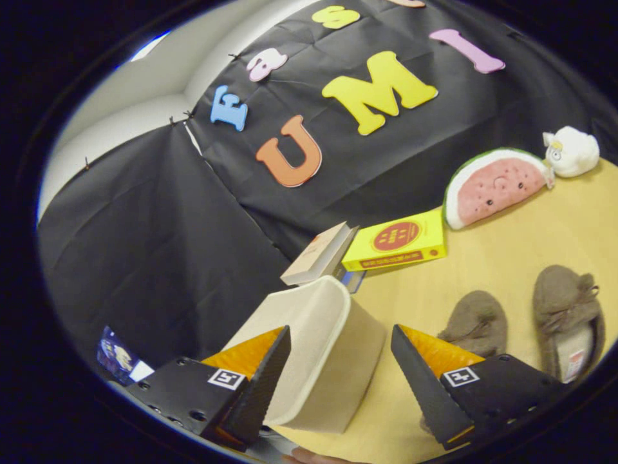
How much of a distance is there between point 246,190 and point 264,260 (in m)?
0.470

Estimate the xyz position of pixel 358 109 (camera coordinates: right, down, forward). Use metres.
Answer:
(0.163, -0.549, 0.653)

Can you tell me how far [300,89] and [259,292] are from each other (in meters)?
1.178

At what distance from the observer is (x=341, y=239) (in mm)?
680

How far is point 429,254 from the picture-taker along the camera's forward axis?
0.393 meters

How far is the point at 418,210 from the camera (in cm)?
73.0

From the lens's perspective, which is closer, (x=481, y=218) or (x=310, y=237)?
(x=481, y=218)

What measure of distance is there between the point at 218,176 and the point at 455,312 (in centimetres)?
142.2

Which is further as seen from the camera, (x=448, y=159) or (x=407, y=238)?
(x=448, y=159)

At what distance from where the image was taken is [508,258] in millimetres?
230

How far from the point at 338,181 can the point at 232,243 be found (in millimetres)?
694

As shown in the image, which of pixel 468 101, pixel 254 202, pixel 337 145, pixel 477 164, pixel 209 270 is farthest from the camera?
pixel 254 202

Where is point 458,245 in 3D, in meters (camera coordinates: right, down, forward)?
(0.328, 0.033, 0.372)

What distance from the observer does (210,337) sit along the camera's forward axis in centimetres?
85.0

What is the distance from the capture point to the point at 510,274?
20.3 cm

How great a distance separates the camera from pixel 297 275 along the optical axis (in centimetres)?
59.9

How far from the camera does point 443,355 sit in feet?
0.252
